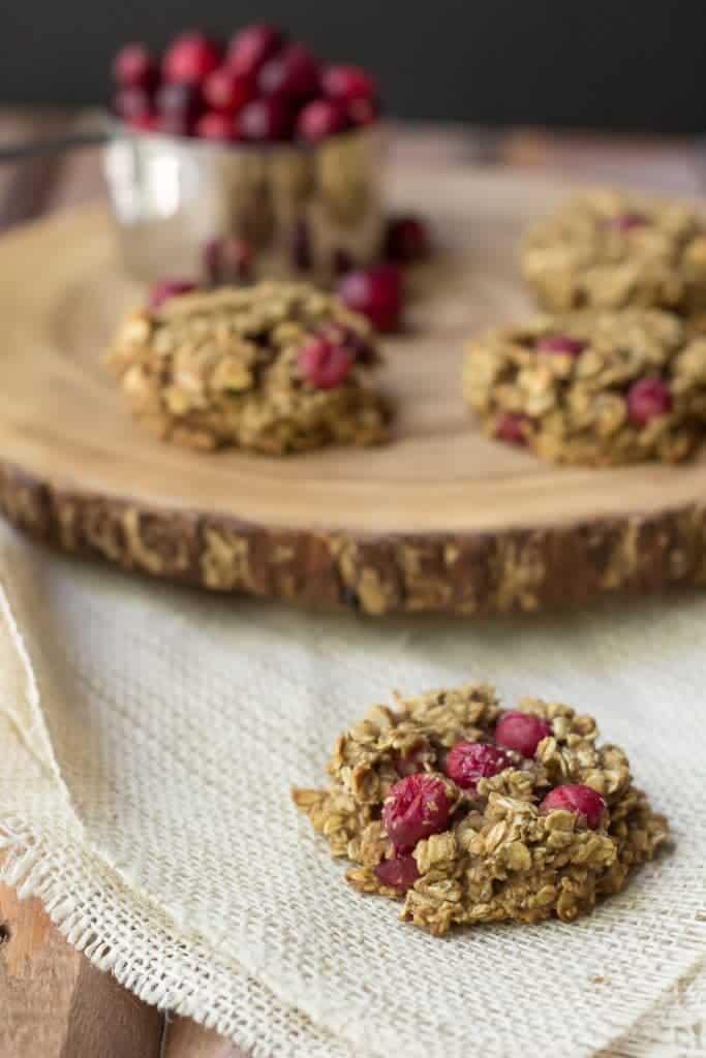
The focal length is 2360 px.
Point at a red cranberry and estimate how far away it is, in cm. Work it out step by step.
Location: (416, 809)
Endpoints: (392, 841), (438, 778)
Size in the image = √((438 - 392)² + (841 - 778)²) = 78 px
Real size ≈ 1.4 cm
Depth = focal length × real size / size in the image = 2360 × 1.4 / 78 = 42.4 cm
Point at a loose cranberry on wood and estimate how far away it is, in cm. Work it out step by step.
Location: (375, 294)
Endpoints: (348, 272), (399, 319)
Size in the image = √((399 - 348)² + (319 - 272)²) = 69 px
Real size ≈ 1.8 cm
Depth = focal length × real size / size in the image = 2360 × 1.8 / 69 = 61.6 cm
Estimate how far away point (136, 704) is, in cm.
49.3
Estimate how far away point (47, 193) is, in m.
0.81
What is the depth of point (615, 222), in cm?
61.5
